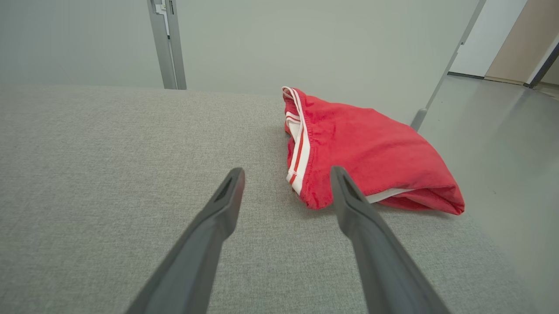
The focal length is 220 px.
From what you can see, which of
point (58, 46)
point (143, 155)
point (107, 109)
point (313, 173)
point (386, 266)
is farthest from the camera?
point (58, 46)

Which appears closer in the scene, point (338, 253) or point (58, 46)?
point (338, 253)

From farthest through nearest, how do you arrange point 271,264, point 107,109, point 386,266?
point 107,109, point 271,264, point 386,266

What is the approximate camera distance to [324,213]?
0.22 meters

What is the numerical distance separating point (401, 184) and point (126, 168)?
0.936ft

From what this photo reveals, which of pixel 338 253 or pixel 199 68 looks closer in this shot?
pixel 338 253

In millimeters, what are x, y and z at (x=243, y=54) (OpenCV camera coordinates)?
(-118, -331, 703)

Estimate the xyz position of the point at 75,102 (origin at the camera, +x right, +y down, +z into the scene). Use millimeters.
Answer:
(-333, -87, 338)

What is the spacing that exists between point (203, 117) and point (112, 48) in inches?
22.15

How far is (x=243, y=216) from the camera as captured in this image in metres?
0.21

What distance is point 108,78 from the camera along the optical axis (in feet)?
2.24

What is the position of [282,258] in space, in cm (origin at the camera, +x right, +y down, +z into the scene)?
(0.3, 8.7, 18.1)

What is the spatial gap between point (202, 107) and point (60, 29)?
62.9cm

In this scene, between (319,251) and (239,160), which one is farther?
(239,160)

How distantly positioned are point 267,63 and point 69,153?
2.006 feet

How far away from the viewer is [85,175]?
21.7cm

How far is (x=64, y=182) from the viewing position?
207 millimetres

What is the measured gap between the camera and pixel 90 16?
58.3 cm

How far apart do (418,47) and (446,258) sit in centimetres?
77.9

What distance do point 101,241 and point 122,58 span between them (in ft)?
2.31

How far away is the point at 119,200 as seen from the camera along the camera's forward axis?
20.0 cm

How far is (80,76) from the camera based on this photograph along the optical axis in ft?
2.20

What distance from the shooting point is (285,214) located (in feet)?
0.70
